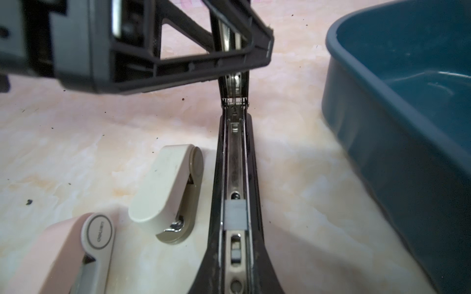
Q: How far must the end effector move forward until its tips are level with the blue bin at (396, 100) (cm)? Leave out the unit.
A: 0.8
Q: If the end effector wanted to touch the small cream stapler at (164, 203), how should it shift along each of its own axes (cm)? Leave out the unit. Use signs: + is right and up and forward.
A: (-3.7, 2.1, 0.6)
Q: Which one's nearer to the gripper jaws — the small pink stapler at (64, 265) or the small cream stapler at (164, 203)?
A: small cream stapler
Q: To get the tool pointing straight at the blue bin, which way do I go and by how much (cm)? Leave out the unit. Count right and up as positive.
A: (7.0, 7.3)
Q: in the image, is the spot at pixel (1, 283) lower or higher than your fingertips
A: lower
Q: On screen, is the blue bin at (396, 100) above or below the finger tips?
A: above
